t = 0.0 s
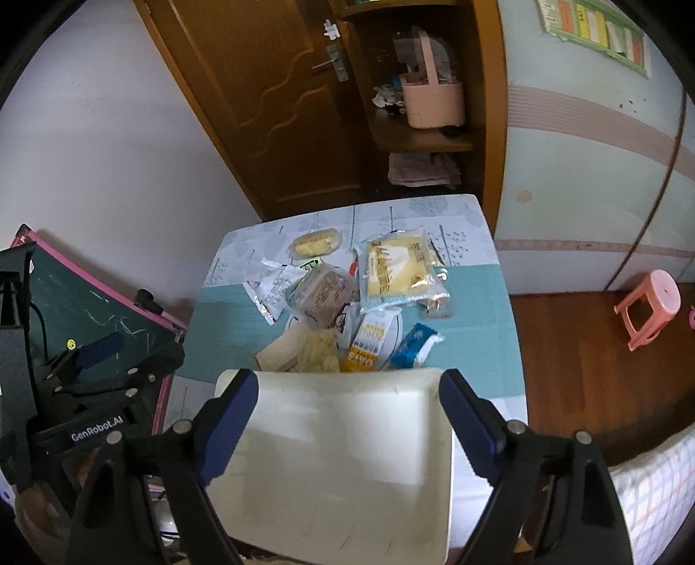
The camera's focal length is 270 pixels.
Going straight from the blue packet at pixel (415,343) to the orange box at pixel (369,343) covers 7 centimeters.
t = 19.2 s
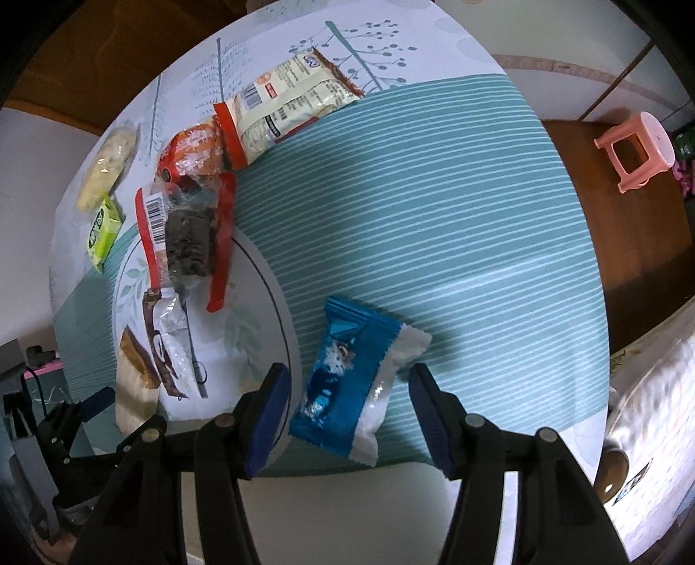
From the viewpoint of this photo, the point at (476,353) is 12 centimeters away.
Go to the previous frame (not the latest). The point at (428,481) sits 28 centimeters from the camera.
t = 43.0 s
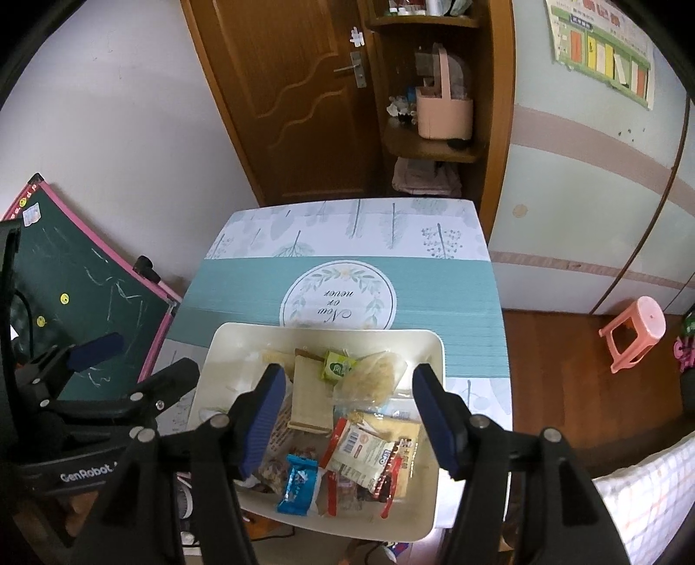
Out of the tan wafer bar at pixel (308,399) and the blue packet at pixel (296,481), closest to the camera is the blue packet.
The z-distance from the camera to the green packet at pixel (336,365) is 35 centimeters.
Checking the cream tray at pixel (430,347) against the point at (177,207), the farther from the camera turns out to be the point at (177,207).
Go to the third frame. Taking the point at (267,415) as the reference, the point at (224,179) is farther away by 119 centimeters.
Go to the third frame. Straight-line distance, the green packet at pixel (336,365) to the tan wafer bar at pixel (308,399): 6 centimeters.
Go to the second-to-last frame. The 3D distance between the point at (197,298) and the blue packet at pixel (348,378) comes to 11 centimeters.
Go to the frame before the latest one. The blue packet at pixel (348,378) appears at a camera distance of 11 centimeters.
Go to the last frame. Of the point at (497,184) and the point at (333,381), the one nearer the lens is the point at (333,381).
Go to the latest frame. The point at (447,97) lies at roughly 57 centimeters from the camera.
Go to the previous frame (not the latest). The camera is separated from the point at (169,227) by 13 centimeters.
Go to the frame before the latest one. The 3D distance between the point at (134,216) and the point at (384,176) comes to 21 centimeters.
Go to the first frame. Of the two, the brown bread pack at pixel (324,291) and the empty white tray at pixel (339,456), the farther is the brown bread pack.
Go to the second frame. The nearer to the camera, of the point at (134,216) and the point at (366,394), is the point at (366,394).
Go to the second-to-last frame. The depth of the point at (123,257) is 17 centimeters.
